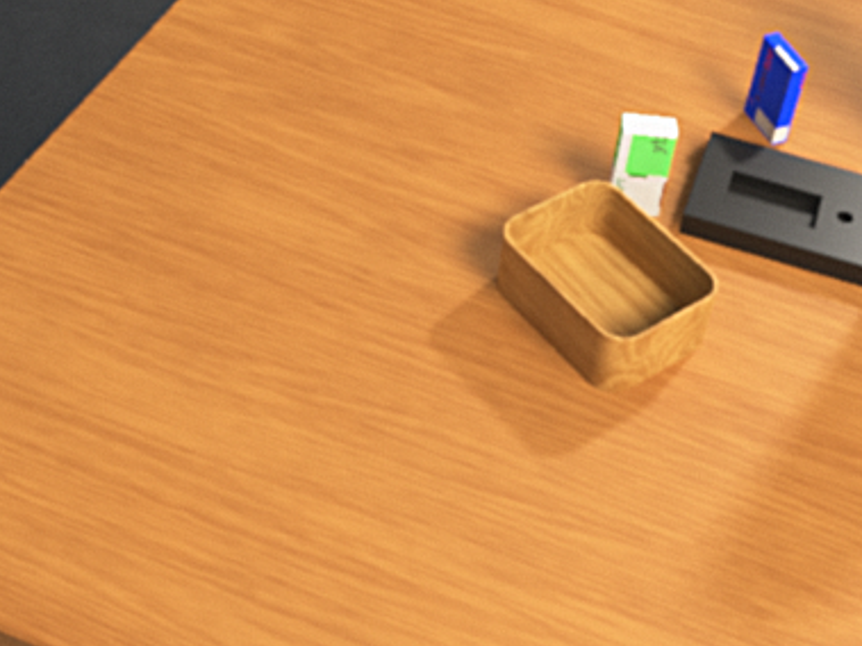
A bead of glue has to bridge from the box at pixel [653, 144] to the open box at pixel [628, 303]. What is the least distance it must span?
1.9 centimetres
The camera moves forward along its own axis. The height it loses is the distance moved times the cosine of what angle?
42 deg
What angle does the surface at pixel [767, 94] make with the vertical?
0 deg
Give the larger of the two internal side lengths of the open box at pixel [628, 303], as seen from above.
9.3 centimetres
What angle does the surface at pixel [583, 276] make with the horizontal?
0 deg
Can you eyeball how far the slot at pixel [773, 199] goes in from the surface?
0.8 centimetres
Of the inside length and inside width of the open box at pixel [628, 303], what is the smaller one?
7.0 centimetres
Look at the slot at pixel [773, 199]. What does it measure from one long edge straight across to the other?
2.8 centimetres
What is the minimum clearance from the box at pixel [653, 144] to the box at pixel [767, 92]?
8.8 centimetres
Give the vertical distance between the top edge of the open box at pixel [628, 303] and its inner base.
3.7 centimetres
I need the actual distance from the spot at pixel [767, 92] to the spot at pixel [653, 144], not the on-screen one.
11.3 centimetres
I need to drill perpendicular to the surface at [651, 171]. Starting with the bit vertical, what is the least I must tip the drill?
90 deg
